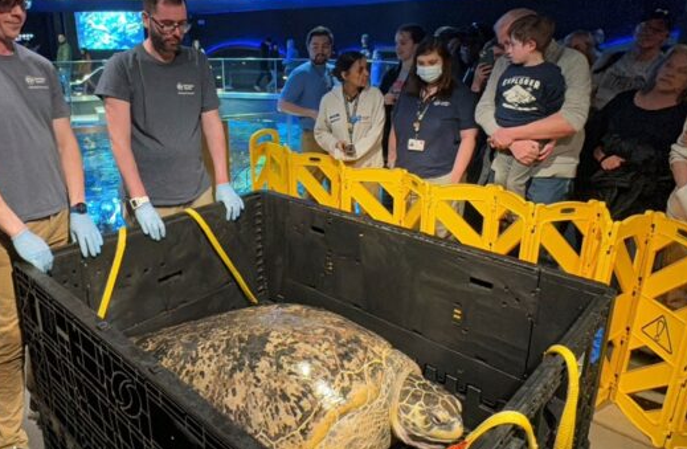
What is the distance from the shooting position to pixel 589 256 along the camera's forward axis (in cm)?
242

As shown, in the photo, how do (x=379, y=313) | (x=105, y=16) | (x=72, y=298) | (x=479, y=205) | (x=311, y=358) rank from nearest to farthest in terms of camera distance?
(x=72, y=298) → (x=311, y=358) → (x=379, y=313) → (x=479, y=205) → (x=105, y=16)

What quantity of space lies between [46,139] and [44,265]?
540mm

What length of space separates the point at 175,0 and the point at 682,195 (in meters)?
2.51

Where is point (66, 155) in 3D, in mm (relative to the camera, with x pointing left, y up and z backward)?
(1133, 280, -1940)

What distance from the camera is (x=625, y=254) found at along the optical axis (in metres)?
2.34

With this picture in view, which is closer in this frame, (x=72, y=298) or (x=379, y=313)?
(x=72, y=298)

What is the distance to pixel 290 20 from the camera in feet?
60.3

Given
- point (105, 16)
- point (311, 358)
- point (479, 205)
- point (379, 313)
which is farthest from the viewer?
point (105, 16)

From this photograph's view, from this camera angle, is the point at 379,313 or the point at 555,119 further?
the point at 555,119

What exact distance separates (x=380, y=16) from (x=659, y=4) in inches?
337

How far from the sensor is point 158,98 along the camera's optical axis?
2.27 m

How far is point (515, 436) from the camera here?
1.05m

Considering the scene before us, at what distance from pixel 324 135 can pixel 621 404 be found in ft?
7.40

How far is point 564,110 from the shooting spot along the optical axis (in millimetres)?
2915

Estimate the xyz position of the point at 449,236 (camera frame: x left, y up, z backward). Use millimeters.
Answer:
(-610, -64, -3109)

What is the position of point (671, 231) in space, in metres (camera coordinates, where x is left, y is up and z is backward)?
(-1.29, -0.02, -2.21)

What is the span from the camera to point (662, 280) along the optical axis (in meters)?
2.32

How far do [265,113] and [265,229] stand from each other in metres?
8.81

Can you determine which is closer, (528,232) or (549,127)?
(528,232)

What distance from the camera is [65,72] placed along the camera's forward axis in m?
9.22

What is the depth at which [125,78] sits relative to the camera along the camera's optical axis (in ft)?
7.17

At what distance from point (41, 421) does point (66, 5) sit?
62.3 ft
